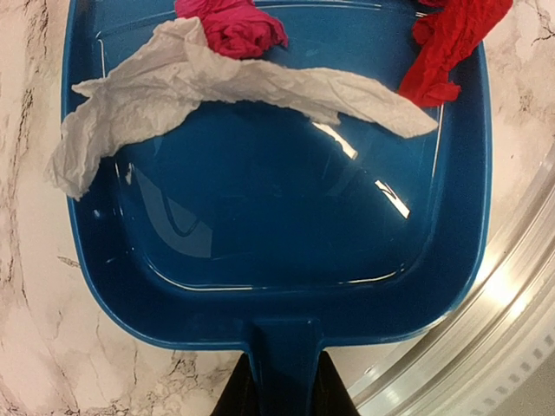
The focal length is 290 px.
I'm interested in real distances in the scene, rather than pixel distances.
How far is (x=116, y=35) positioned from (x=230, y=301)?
3.74 inches

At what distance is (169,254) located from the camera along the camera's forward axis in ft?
0.302

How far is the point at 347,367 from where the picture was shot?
109 millimetres

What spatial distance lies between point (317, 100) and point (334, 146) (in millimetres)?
16

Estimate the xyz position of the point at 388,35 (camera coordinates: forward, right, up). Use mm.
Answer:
(72, 32, 53)

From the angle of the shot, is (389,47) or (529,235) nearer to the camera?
(389,47)

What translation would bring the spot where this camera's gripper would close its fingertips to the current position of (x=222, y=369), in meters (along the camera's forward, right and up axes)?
(0.015, -0.026, -0.012)

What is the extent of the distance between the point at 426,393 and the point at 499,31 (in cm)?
16.6

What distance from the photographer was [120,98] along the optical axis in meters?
0.068

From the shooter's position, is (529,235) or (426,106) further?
(529,235)

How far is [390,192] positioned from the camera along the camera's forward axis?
8.7cm

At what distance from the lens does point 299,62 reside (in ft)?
0.248

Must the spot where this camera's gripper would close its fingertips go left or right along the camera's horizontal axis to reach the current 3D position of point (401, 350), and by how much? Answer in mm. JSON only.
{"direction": "right", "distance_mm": 50}

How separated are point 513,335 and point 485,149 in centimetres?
11.5

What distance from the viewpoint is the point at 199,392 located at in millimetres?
113

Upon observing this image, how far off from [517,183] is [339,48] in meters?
0.083

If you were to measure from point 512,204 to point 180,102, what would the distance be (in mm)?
122

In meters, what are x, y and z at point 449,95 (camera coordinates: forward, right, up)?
(0.069, 0.047, 0.033)

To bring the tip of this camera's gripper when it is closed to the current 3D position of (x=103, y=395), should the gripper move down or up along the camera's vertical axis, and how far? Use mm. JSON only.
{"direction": "down", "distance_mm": 46}

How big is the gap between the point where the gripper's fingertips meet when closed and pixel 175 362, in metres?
0.050

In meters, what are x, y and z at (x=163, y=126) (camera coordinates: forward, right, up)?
(0.077, -0.034, 0.025)

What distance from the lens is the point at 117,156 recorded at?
0.272 ft

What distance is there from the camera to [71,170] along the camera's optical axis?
0.206 ft

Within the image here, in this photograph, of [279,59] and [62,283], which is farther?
[62,283]

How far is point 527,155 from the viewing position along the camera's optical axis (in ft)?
0.274
